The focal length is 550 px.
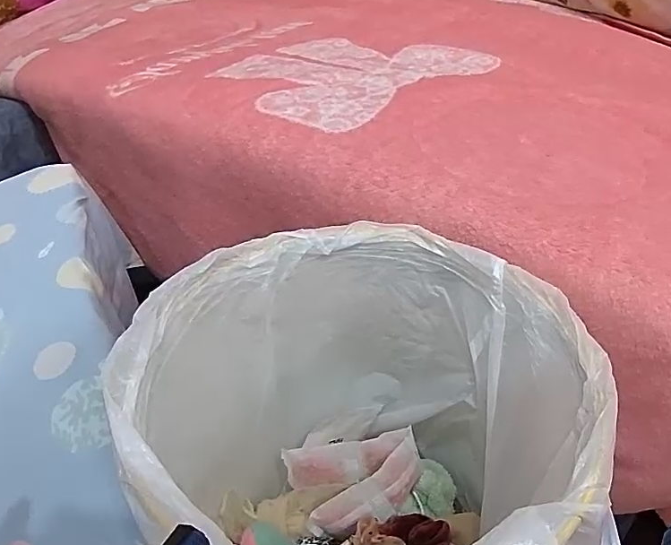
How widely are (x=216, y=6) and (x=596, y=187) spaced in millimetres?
738

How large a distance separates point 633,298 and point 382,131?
0.229 m

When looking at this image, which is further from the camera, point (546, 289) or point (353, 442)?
point (353, 442)

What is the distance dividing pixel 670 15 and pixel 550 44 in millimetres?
290

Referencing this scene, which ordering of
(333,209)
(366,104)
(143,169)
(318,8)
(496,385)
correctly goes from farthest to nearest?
(318,8)
(143,169)
(366,104)
(333,209)
(496,385)

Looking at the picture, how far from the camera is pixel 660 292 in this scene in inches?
10.92

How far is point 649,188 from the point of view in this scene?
1.187 ft

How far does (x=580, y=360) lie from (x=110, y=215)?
1.739ft

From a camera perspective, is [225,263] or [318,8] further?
[318,8]

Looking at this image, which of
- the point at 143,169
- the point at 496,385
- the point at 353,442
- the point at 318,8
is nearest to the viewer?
the point at 496,385

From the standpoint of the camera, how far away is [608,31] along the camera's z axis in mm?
714

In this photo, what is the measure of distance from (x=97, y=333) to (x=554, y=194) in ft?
1.023

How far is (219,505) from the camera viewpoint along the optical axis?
0.367 m

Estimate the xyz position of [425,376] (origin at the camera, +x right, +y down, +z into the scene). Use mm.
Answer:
(66, 76, 400)

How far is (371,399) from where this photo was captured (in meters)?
0.430

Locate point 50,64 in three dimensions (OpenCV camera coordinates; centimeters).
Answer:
(-42.7, -31.9, 70.5)

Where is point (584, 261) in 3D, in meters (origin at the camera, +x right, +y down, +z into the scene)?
(0.143, -0.010, 0.302)

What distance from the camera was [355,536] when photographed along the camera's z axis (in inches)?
13.86

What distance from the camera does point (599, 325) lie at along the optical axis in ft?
0.949

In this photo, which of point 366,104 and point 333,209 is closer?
point 333,209

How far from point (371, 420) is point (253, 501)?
0.375ft

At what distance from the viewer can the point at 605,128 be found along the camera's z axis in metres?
0.441

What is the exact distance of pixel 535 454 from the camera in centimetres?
30.0
